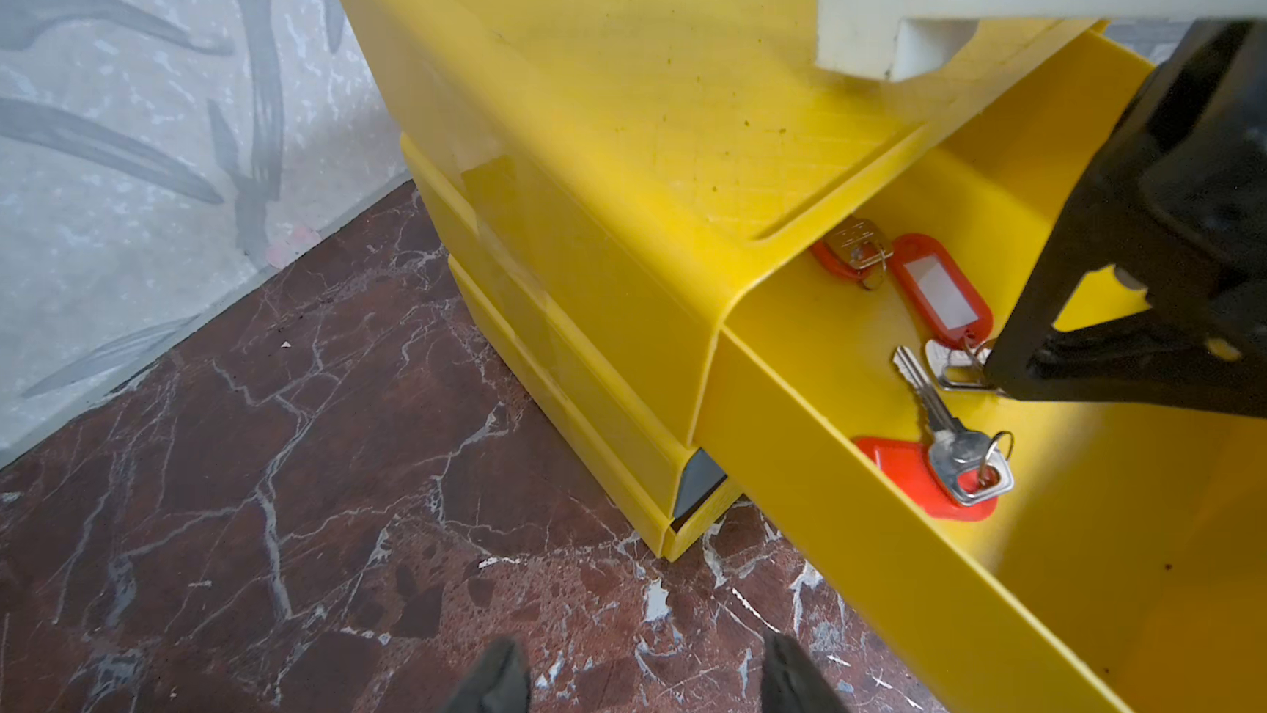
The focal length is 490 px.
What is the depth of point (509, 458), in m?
0.318
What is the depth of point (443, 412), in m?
0.332
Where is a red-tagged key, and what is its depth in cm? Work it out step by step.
Pixel: (945, 298)
Edges: (900, 237), (978, 344)
Span in pixels = √((978 - 900)² + (344 - 237)²) = 132 px
True span ≈ 4.8 cm
Distance = focal length × true span / span in pixels = 490 × 4.8 / 132 = 17.8 cm
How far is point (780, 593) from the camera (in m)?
0.283
